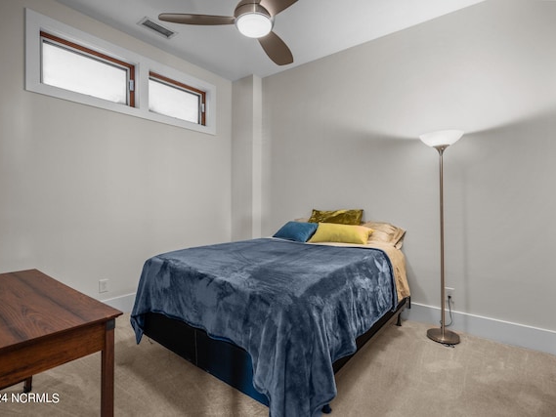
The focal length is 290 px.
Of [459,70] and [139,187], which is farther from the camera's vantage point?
[139,187]

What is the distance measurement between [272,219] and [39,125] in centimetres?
256

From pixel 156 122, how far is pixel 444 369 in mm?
3512

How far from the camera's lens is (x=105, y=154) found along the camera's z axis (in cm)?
293

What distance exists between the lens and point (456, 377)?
1.86m

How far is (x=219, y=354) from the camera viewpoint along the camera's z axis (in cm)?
167

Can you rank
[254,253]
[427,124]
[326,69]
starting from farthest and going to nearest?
[326,69]
[427,124]
[254,253]

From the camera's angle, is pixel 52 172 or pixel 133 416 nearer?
pixel 133 416

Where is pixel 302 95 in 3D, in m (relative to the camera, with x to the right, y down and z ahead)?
(0.31, -1.43, 3.69)

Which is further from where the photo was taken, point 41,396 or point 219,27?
point 219,27

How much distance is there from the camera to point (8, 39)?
2370mm

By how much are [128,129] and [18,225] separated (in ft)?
4.24

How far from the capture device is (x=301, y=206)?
12.0ft

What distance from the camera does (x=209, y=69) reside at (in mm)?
3873

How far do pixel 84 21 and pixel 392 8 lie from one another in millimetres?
2820

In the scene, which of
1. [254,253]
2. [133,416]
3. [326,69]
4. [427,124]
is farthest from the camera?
[326,69]

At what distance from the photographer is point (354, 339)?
1620mm

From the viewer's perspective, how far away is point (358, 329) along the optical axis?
1728mm

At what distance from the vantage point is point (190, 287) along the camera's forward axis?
1803mm

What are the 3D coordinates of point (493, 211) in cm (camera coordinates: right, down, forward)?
(181, 2, 240)

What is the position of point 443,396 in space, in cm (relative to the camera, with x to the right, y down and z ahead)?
(96, 109, 167)

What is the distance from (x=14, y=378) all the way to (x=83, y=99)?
2.60m

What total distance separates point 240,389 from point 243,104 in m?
3.51
